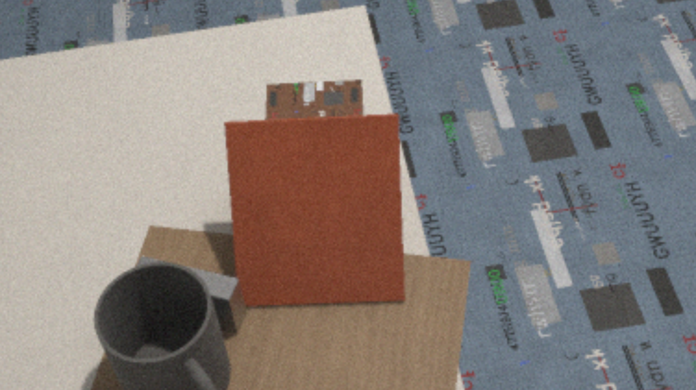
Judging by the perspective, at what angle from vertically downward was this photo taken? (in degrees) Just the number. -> 39
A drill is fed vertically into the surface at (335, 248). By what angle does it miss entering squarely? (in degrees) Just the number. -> 52
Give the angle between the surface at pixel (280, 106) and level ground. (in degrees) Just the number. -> 0
